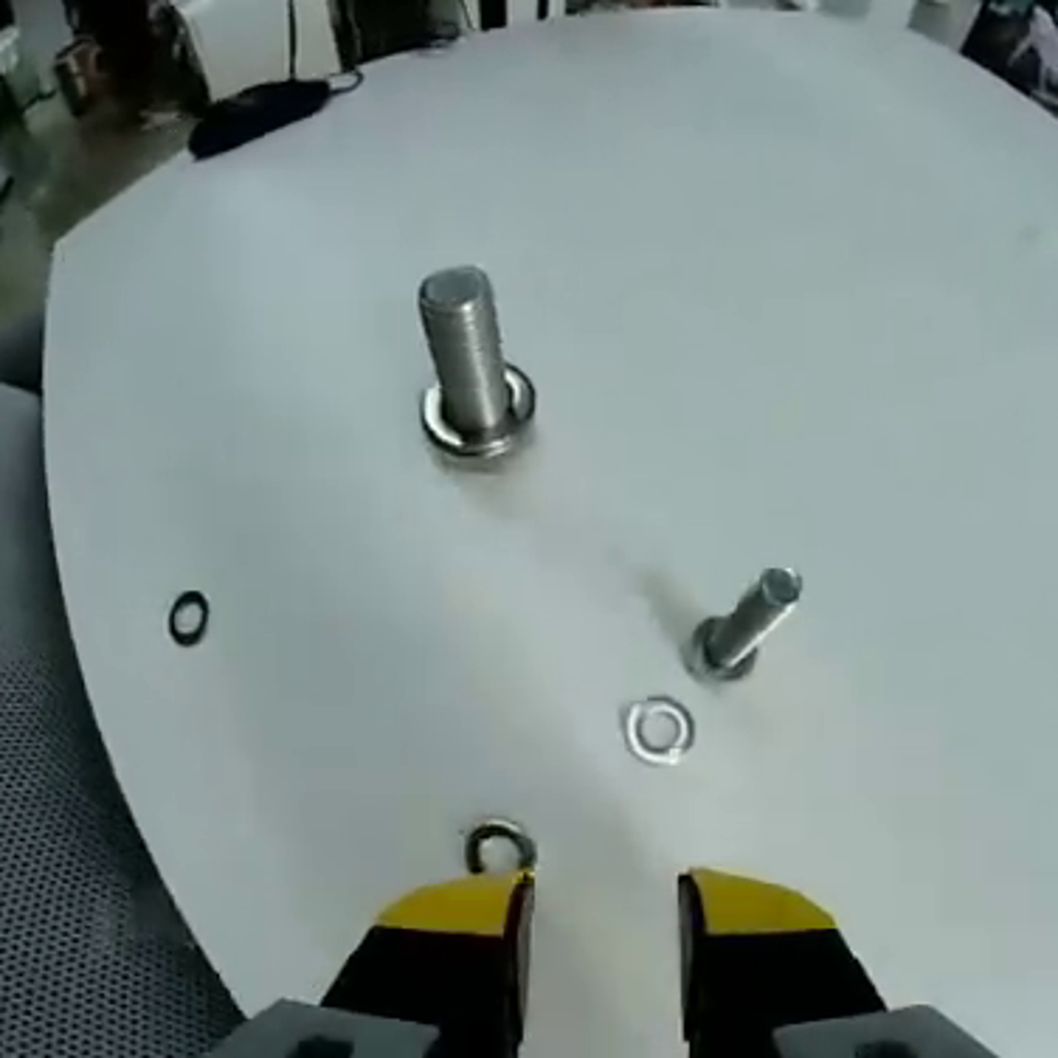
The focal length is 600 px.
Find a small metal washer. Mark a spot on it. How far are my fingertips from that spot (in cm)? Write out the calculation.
Where the fingertips would meet: pixel (631, 859), depth ≈ 12.8 cm
Small metal washer: pixel (657, 710), depth ≈ 16.8 cm
Ahead = object depth - fingertip depth = 16.8 - 12.8 = 4.0 cm
Right of the fingertips ≈ 1.0 cm
Down from the fingertips ≈ -2.8 cm
Straight-line distance = √(ahead² + right² + down²) = √(4.0² + 1.0² + (-2.8)²) = 5.0 cm
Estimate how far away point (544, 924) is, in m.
0.149
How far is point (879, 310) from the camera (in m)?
0.224
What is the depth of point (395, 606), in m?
0.175
